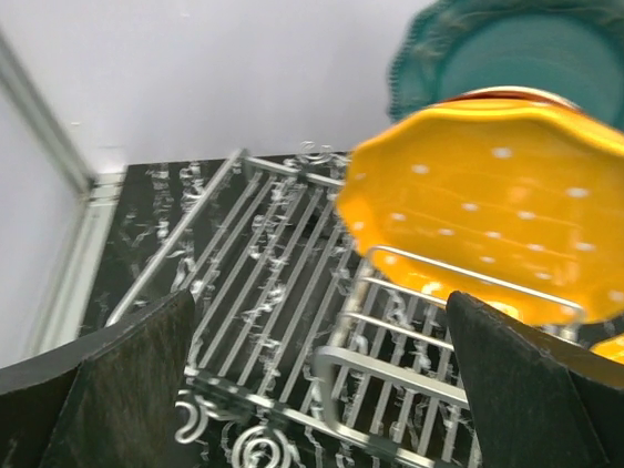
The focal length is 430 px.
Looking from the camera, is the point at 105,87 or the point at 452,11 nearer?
the point at 452,11

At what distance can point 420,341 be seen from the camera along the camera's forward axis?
0.50 m

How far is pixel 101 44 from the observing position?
556 mm

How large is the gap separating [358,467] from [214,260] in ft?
1.03

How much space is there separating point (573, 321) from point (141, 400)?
0.929ft

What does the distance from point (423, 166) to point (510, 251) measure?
0.281 ft

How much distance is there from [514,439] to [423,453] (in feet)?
1.25

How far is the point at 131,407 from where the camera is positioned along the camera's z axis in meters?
0.10

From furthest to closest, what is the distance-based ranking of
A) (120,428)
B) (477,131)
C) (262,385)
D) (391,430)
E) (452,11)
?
(262,385), (391,430), (452,11), (477,131), (120,428)

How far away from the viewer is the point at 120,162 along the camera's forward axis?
714 millimetres

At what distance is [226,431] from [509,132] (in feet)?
1.32

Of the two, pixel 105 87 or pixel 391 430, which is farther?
pixel 105 87

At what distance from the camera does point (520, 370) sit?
0.304ft

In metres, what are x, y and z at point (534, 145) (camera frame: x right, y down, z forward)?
(0.107, -0.042, 0.203)

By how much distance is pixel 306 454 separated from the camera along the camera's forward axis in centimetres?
43.4

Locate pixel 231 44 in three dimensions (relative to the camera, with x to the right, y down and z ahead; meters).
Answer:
(-0.103, -0.242, 0.563)

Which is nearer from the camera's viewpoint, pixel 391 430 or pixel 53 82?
pixel 391 430

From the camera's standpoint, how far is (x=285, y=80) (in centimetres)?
60.6

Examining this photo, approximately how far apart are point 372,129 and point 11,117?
0.50 m

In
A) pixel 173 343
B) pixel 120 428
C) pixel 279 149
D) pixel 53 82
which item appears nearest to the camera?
pixel 120 428

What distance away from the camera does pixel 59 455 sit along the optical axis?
7.3cm

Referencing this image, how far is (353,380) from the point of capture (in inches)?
18.82

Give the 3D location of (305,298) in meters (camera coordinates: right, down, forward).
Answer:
(-0.008, 0.082, 0.547)
